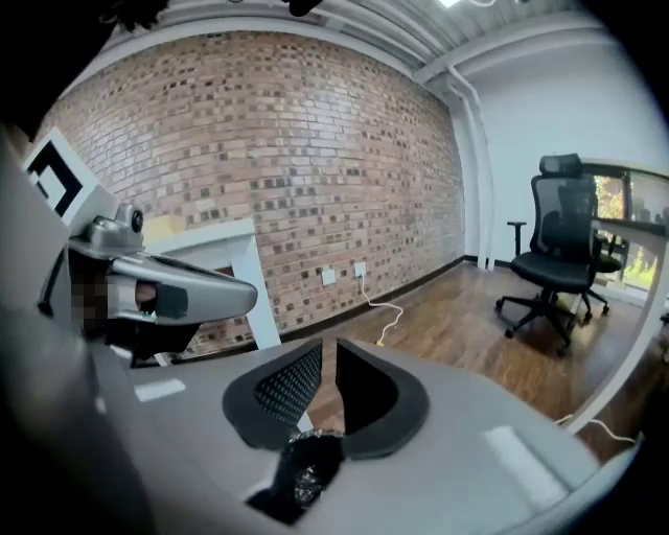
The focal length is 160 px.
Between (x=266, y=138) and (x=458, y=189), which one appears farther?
(x=458, y=189)

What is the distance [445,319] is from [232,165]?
154.7 centimetres

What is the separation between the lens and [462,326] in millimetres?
793

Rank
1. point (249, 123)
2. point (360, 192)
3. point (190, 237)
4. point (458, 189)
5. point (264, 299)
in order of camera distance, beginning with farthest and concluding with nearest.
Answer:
1. point (458, 189)
2. point (360, 192)
3. point (249, 123)
4. point (264, 299)
5. point (190, 237)

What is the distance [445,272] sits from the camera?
1.629m

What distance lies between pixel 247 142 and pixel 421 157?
1416 mm

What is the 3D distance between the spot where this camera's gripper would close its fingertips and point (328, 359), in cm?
80.2

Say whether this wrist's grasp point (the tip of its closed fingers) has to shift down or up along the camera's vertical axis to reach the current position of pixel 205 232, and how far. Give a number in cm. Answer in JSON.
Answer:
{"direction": "up", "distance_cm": 10.1}

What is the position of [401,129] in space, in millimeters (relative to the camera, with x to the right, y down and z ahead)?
(590, -1128, 1033)

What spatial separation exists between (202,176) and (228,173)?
0.132m

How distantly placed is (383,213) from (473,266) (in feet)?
5.171

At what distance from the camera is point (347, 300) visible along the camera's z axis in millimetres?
1059

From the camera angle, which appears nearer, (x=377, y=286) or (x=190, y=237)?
(x=190, y=237)

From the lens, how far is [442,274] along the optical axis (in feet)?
5.201

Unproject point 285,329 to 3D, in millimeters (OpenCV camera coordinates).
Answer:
(-278, 406, 898)

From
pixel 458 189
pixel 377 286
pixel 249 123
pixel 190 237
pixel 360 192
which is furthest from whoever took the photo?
pixel 458 189

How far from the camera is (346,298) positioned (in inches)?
41.51

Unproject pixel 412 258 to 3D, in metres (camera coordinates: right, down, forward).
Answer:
(0.707, -0.037, 1.303)

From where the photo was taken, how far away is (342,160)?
0.875 metres

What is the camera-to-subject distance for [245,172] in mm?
668

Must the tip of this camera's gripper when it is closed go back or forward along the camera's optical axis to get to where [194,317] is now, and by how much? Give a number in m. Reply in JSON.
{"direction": "back", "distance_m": 0.036}

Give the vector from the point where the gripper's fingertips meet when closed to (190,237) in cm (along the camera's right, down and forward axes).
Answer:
(-21.6, -9.3, 9.3)

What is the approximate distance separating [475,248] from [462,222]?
0.401 m

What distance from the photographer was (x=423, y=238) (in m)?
1.339

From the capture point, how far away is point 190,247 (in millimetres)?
204

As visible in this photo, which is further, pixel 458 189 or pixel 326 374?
pixel 458 189

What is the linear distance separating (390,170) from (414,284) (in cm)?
100.6
